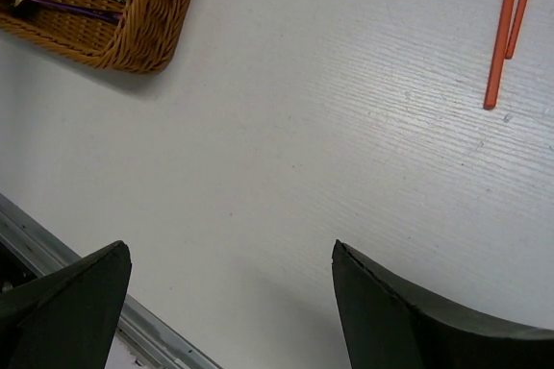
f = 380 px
Were the tray @ (145, 30) exchanged with an item placed at the very middle of the picture, in which direction, right or left, would the item be carried?
Answer: left
If you swept your gaze across the photo from one side edge to the other, which edge, right or left, should you start from to reach the tray @ (145, 30) as early as possible?
Answer: left
